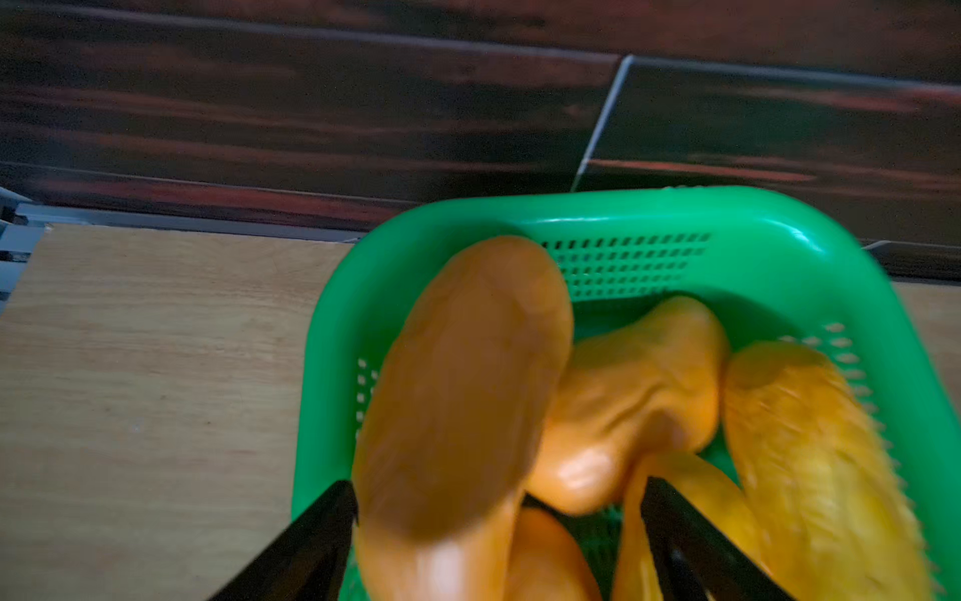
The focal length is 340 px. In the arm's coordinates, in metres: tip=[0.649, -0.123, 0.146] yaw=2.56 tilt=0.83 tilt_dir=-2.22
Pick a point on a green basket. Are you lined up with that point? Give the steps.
Green basket: pixel (739, 247)
Going straight down, the gripper lands at: (491, 492)
Gap right in the image ≈ 0.123 m
Gap up in the image ≈ 0.095 m
Image right, in the arm's axes = (cos(yaw), sin(yaw)) = (cos(2.56), sin(2.56)) = (-0.836, 0.549)
Image up, in the arm's axes = (-sin(yaw), cos(yaw)) = (-0.549, -0.836)
Move = gap right × image right + gap up × image up = 0.123 × (-0.836, 0.549) + 0.095 × (-0.549, -0.836) = (-0.155, -0.012) m
Target = tip + move = (0.649, -0.123) + (-0.155, -0.012) = (0.494, -0.135) m
Length of the move = √((-0.155)² + (-0.012)²) = 0.155 m
Lined up (within 0.02 m)? 0.155 ≥ 0.02, so no
